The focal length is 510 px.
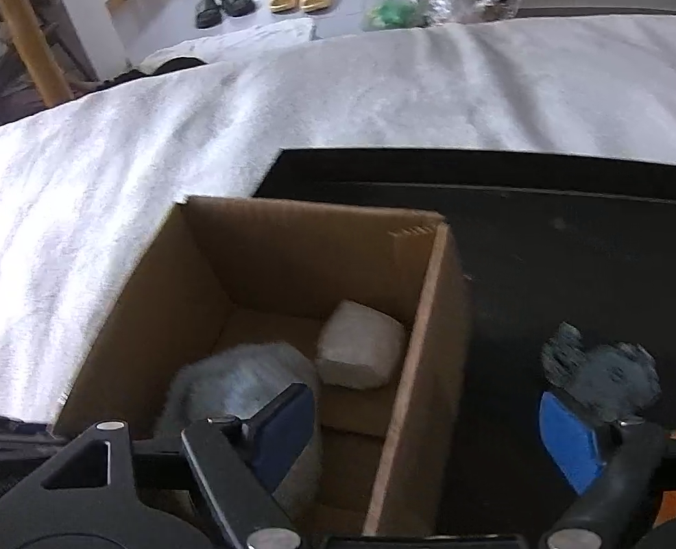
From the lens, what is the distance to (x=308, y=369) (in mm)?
241

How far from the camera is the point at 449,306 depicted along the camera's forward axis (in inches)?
8.39

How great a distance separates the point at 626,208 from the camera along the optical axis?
0.306 meters

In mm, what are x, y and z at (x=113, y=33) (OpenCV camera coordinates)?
(-856, -861, 1597)

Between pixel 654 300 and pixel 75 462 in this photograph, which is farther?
pixel 654 300

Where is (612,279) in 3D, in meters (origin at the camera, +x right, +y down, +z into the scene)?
(0.166, 0.004, 0.279)

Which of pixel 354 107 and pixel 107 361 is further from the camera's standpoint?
pixel 354 107

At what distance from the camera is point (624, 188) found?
0.308 m

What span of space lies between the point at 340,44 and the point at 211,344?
39.4 centimetres

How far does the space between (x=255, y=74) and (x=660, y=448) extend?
55.9cm

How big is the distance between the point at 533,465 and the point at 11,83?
158.3cm

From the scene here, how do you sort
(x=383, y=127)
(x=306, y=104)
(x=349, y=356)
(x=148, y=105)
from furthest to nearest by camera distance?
(x=148, y=105)
(x=306, y=104)
(x=383, y=127)
(x=349, y=356)

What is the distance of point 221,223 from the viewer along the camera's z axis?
0.262 m

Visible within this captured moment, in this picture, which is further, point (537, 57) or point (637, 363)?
point (537, 57)

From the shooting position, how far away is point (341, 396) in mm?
261

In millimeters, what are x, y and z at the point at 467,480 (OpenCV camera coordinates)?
(61, 102, 231)

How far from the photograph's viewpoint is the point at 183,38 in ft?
5.852

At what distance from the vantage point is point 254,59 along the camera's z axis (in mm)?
570

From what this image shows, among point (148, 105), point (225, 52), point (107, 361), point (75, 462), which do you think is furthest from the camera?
point (225, 52)

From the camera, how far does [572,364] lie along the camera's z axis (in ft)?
0.802

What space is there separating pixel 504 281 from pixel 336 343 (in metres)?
0.114

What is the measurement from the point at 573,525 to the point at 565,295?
250mm

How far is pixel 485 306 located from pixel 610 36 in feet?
1.231
